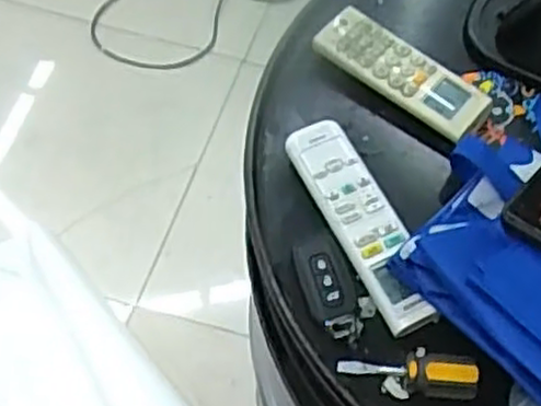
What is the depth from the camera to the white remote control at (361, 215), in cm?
57.9
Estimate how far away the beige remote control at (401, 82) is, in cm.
64.9
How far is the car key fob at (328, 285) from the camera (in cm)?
55.8
